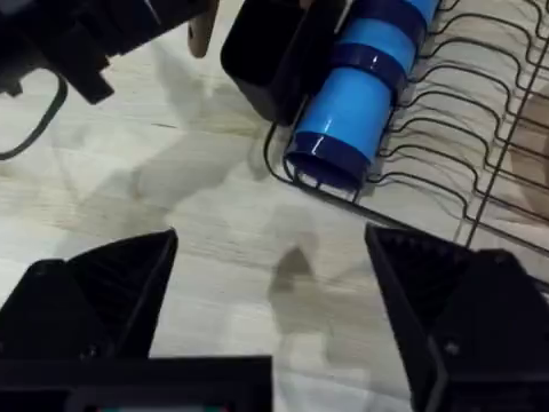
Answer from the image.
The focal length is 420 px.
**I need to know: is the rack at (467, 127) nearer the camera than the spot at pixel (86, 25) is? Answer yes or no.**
no

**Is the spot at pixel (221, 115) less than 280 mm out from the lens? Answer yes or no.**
no

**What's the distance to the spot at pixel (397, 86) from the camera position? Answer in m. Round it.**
about 0.37 m

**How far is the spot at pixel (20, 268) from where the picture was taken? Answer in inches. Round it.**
about 19 in

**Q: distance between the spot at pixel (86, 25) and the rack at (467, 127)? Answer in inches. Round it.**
about 14 in

